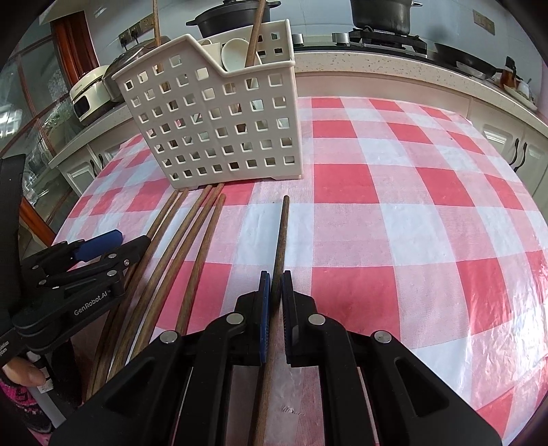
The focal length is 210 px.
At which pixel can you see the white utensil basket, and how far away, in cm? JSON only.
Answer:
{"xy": [219, 127], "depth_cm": 15.4}

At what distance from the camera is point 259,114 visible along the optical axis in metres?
0.144

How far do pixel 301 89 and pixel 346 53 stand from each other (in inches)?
4.63

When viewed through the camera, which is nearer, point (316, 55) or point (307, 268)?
point (307, 268)

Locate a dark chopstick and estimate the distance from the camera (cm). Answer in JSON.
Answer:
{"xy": [281, 226], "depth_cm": 16.0}

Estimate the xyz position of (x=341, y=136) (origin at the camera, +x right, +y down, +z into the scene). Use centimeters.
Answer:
(8.3, -11.4, 24.0)

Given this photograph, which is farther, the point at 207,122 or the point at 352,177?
the point at 352,177

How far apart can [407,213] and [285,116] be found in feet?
0.409

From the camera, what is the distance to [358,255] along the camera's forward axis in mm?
136

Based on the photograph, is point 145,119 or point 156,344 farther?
point 145,119

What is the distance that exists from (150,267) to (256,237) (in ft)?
0.317

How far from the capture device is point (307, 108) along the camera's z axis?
0.315 m

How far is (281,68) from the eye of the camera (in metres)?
0.114

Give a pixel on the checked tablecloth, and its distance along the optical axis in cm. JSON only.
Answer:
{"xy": [411, 223], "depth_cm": 14.4}

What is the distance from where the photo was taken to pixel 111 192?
0.873ft

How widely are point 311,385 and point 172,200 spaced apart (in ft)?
0.691

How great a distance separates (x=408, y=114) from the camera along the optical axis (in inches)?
10.76

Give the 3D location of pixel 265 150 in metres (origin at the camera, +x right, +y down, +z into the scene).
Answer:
(-0.008, -0.065, 0.171)

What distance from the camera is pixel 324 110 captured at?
30.2 centimetres

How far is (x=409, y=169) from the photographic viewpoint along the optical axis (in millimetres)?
183
